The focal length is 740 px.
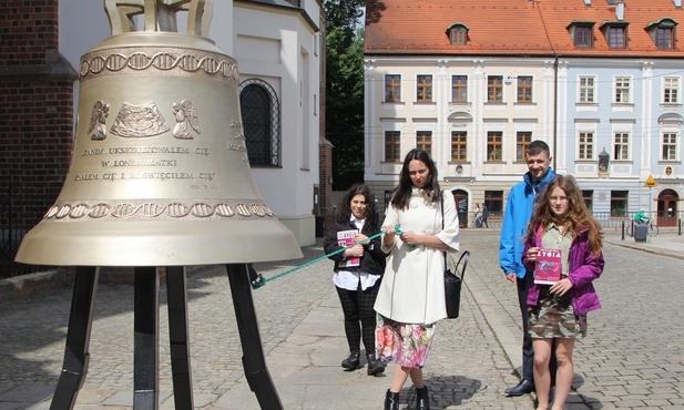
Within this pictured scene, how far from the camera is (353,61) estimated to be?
48.4m

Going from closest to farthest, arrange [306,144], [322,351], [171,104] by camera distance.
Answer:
[171,104]
[322,351]
[306,144]

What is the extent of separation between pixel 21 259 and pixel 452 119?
43.8 meters

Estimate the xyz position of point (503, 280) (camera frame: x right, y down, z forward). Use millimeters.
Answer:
(3234, 1517, 14742)

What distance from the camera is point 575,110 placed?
45250 mm

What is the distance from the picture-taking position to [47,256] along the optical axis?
9.00ft

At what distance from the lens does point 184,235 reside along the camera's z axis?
2.69m

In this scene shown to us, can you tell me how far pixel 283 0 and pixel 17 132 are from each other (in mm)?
11592

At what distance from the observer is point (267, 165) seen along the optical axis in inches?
832

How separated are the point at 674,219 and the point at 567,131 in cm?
827

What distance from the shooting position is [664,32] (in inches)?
1838

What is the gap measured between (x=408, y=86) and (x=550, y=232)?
41265 millimetres

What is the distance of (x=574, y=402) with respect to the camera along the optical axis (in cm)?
527

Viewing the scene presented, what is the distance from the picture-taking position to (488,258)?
830 inches

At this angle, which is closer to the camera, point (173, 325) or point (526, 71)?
point (173, 325)

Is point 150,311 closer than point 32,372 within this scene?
Yes

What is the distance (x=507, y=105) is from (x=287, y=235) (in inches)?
1734

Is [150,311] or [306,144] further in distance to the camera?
[306,144]

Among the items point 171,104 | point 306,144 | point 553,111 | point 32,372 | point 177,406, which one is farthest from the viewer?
point 553,111

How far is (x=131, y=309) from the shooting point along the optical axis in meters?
9.61

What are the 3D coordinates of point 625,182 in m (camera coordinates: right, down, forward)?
(17.45, -1.40, 45.38)

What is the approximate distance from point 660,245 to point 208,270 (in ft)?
57.3

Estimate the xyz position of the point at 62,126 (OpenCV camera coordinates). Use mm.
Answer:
(-4497, -1258, 11875)
